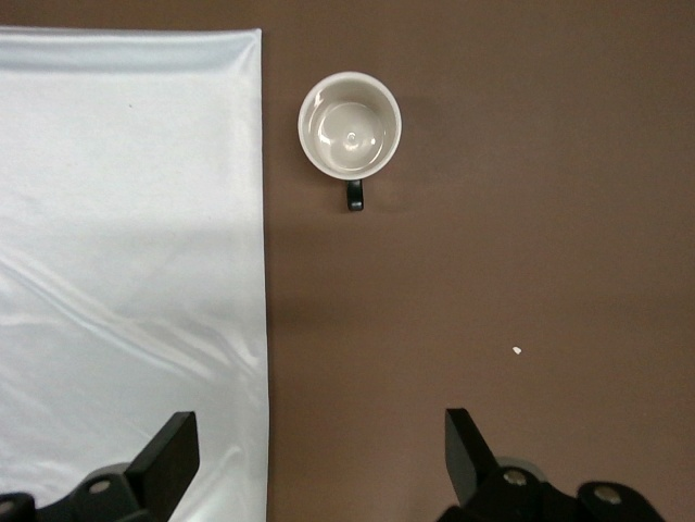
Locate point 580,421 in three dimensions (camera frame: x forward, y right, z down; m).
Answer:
(0.509, 0.281, 0.194)

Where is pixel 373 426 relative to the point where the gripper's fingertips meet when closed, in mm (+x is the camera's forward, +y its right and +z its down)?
(343, 38, 139)

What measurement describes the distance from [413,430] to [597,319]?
0.831ft

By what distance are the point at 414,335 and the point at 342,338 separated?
84 mm

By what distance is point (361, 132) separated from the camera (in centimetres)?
43.8

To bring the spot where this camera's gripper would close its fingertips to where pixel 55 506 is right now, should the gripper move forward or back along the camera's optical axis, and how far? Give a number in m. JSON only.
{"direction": "back", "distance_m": 0.060}

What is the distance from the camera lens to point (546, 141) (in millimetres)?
452

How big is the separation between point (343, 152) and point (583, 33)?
0.902ft

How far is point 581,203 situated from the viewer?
18.22 inches

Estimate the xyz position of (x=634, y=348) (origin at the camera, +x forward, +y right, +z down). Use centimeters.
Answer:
(49.3, 33.7, 10.2)

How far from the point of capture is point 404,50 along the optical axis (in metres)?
0.435

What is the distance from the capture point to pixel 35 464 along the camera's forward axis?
1.640 feet

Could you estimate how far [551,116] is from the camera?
44.6cm

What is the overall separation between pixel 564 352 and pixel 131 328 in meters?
0.503

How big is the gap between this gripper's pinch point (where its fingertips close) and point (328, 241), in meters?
0.320

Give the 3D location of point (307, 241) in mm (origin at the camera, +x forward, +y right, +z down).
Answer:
(473, -47, -23)

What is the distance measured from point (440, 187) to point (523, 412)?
0.290 metres

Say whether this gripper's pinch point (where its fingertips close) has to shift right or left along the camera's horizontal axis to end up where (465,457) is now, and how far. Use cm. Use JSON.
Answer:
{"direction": "right", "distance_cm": 4.5}

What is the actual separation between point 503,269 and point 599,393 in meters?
0.199

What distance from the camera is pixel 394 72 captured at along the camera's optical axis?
437mm

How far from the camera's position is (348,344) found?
0.492m

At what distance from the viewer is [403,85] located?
440mm
